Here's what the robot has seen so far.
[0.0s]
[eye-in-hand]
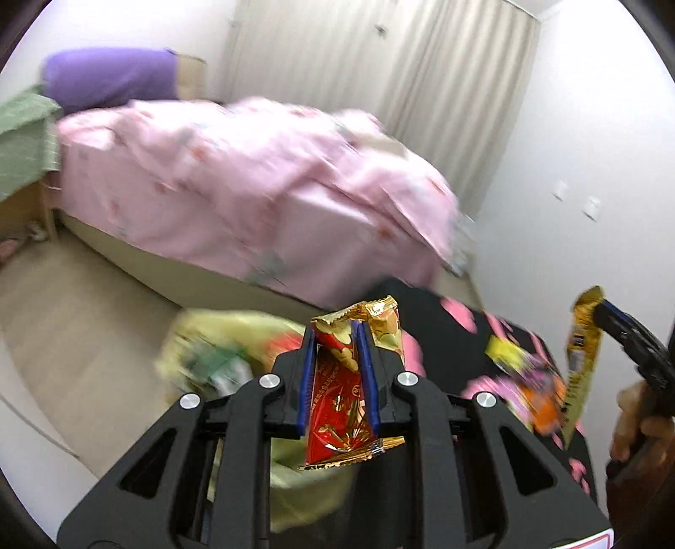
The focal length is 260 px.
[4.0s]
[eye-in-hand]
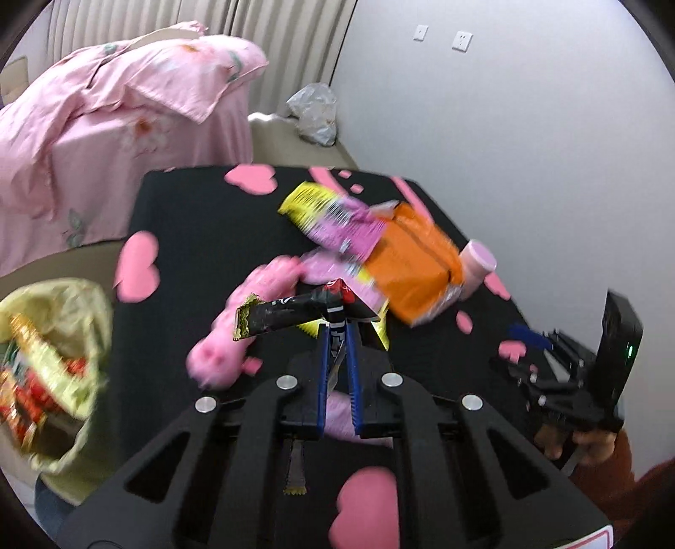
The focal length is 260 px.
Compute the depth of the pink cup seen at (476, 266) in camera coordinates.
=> About 282 mm
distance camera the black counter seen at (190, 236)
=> About 245 mm
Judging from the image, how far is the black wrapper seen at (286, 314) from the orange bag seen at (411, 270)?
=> About 176 mm
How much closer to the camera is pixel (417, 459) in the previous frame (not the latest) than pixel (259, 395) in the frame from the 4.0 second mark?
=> 26 mm
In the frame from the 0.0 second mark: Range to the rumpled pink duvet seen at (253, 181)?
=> About 476 mm
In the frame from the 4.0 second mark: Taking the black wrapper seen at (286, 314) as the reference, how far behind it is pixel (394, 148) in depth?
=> About 1029 mm
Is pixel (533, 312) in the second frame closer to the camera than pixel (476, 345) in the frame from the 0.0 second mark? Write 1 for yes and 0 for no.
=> 0
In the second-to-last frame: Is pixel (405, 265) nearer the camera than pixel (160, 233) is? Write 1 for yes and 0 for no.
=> 1
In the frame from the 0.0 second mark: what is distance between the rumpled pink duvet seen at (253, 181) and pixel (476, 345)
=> About 526 mm
